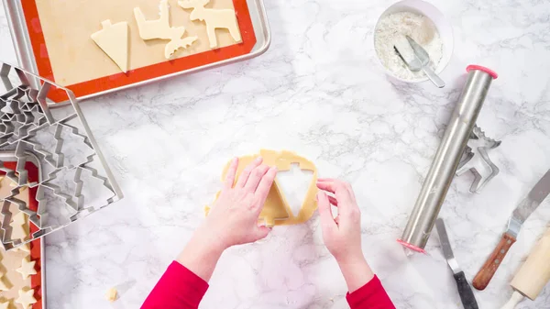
Looking at this photo, what's the depth of the surface at (280, 100)? Tell me briefly.
Maybe 1.21 meters.
What's the as-the-crow-flies distance from the surface at (234, 117) to the christmas tree shaped dough cutout at (114, 42)? Answer in a sentence.
I'd say 0.28 meters.
What's the camera's distance to the metal cookie cutter at (478, 160)? Tell me briefly.
Around 1.22 meters.
